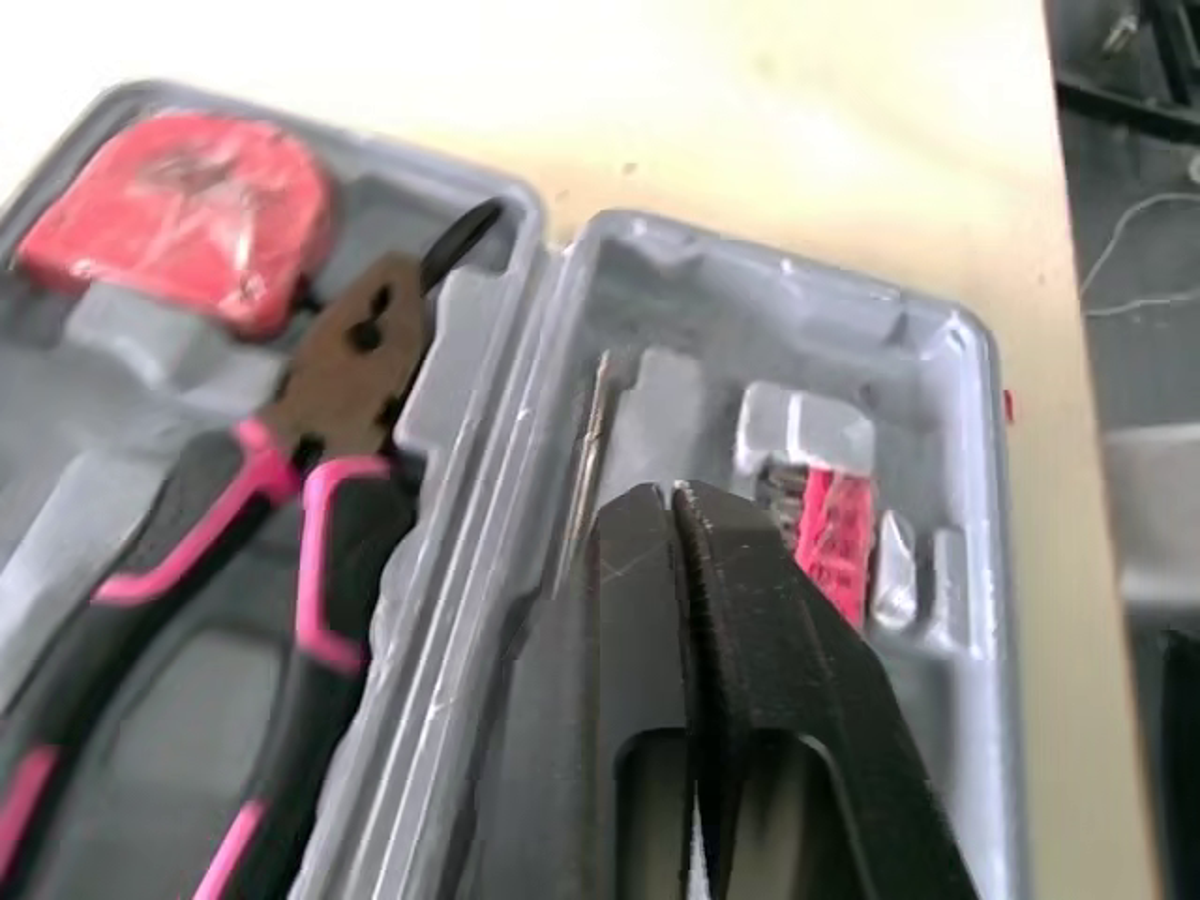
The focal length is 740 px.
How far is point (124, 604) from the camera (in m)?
0.135
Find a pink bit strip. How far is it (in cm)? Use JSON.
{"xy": [265, 473], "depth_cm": 14.9}
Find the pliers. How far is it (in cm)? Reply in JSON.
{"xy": [314, 445], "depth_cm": 15.7}
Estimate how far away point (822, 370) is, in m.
0.203
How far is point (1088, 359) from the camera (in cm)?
23.9
